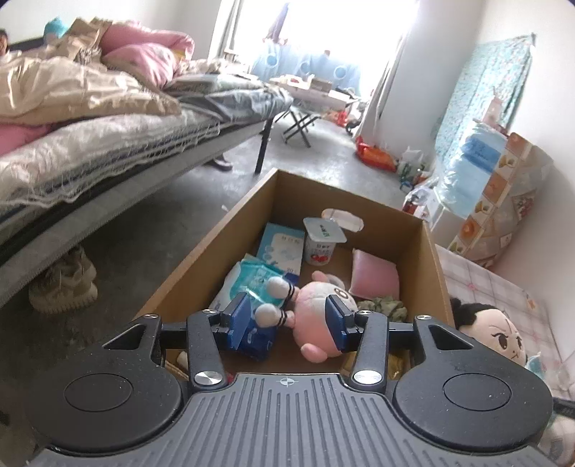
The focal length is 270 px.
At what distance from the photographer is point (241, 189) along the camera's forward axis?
1348mm

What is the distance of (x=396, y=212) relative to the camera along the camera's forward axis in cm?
42.5

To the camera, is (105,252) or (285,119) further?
(285,119)

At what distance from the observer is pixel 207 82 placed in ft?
2.423

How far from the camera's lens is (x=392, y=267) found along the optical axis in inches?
16.85

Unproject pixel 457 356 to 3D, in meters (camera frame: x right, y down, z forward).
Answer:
(0.050, 0.035, 0.062)

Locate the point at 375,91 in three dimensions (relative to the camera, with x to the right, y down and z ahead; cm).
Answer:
(82.5, -139.0, 220.8)

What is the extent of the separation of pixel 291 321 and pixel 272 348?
4.3 cm

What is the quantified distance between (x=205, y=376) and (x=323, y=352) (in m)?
0.223

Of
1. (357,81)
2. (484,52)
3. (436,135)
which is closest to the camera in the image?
(484,52)

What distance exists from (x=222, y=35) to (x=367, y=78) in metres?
1.856

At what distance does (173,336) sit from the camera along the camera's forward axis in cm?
8.9

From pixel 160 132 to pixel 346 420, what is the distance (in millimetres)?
638

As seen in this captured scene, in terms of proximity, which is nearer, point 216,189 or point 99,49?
point 99,49

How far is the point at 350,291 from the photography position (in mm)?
386

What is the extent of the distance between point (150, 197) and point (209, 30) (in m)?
2.213

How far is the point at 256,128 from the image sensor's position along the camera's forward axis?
1262mm

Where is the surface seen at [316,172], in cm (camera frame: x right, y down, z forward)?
(18.8, -42.7, 175.7)

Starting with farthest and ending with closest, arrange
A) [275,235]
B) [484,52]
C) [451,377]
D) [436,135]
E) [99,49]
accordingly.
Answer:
[436,135] > [484,52] > [99,49] > [275,235] > [451,377]

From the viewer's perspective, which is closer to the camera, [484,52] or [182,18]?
[484,52]

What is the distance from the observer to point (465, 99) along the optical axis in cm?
144.1

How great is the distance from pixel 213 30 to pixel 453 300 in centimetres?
302.8

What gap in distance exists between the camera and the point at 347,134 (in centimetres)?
277.8
